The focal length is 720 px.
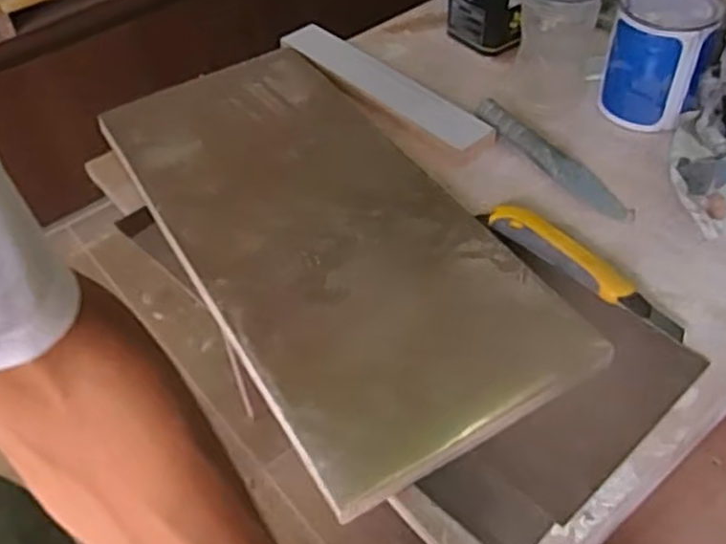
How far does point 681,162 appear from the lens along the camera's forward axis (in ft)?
2.280

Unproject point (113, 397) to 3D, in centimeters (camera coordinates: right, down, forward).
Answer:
(-9.7, 4.9, 28.5)

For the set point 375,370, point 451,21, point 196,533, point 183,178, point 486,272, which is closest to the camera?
point 196,533

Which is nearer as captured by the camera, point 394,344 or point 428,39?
point 394,344

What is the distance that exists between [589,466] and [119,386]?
1.184 feet

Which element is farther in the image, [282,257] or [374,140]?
[374,140]

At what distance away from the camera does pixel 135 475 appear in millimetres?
293

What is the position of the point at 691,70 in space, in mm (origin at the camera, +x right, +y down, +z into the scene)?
(330, -203, 721)

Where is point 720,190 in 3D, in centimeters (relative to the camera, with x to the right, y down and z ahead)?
(32.8, -7.5, 65.7)

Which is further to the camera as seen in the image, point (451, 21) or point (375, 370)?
point (451, 21)

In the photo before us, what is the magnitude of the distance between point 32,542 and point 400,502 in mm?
332

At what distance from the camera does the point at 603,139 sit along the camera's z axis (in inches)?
30.32

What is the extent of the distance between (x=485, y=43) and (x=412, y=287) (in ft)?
1.360

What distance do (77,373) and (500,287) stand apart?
0.403 meters

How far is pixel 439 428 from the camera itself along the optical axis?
0.531m

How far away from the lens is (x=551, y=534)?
0.487m

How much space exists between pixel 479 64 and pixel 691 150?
11.40 inches

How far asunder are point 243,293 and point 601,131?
43.2 centimetres

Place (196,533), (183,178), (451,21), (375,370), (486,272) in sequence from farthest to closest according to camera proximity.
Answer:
(451,21), (183,178), (486,272), (375,370), (196,533)

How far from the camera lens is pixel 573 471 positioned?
516 millimetres

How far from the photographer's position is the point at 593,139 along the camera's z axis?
772 mm

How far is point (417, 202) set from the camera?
0.680m

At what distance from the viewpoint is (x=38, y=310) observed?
0.820 ft
